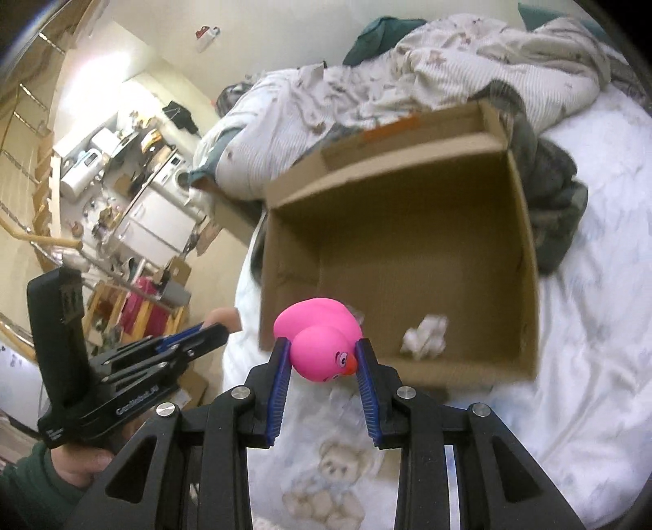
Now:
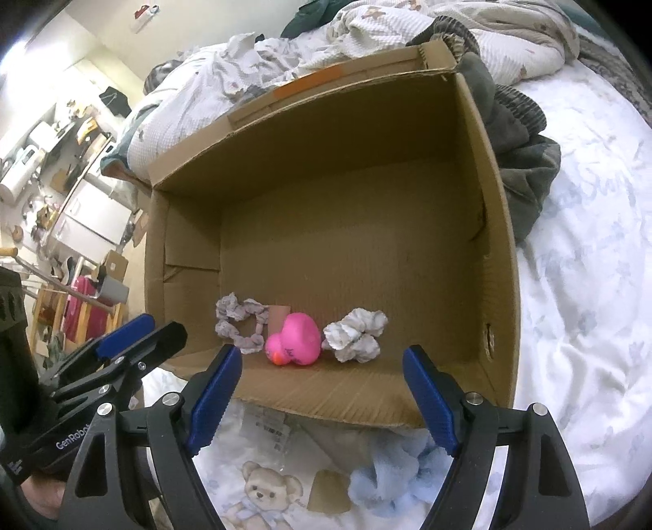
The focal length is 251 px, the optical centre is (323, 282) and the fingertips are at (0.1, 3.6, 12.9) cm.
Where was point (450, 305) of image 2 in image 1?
[499, 316]
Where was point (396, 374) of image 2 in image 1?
[458, 365]
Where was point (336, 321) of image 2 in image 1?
[414, 326]
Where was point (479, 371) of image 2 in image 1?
[518, 363]
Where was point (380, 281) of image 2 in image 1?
[448, 296]
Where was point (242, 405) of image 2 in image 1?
[330, 391]
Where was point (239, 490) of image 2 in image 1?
[312, 467]
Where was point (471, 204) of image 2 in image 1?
[515, 244]
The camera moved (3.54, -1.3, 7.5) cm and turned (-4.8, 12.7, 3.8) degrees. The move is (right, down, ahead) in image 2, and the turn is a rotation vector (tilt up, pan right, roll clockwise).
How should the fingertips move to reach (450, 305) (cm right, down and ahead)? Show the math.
Match in image 1: (499, 316)
Lens distortion: too large to triangulate
Depth by eye ≈ 18.0 cm
Right of the camera ≈ 10.0 cm
Down from the camera ≈ 1.8 cm
Offset = (right, down, depth) - fingertips = (10.0, 1.8, 18.0) - (0.1, 3.6, 12.9) = (9.9, -1.8, 5.1) cm
Would the fingertips close on that exact spot? no
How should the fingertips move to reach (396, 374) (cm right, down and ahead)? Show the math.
Match in image 1: (458, 365)
Lens distortion: too large to triangulate
Depth by eye ≈ 17.1 cm
Right of the camera ≈ 5.4 cm
Down from the camera ≈ 6.8 cm
Offset = (right, down, depth) - fingertips = (5.4, 6.8, 17.1) - (0.1, 3.6, 12.9) = (5.3, 3.2, 4.2) cm
Would the fingertips close on that exact spot? no
